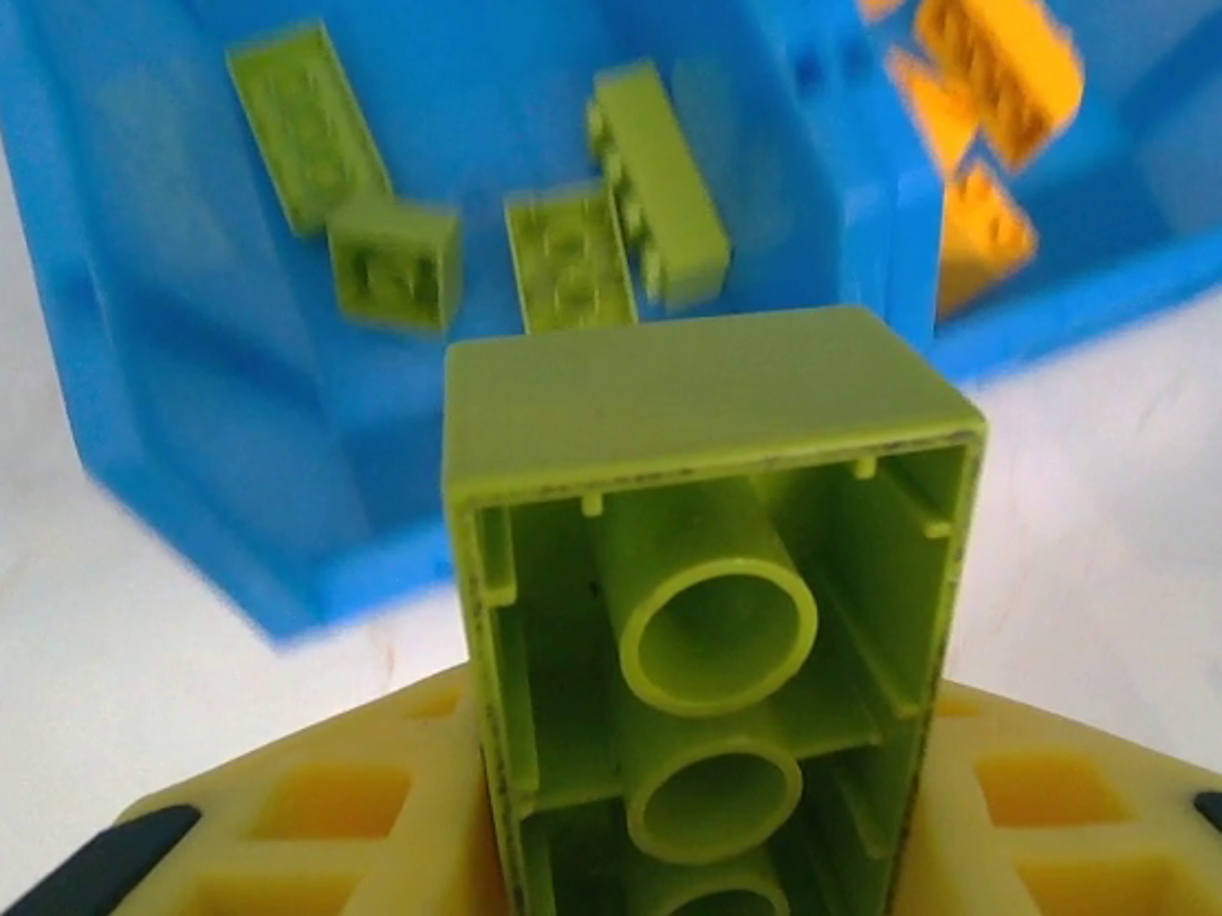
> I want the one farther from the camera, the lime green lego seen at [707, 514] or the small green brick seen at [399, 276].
the small green brick
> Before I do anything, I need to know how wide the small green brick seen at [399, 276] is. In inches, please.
around 1.4 inches
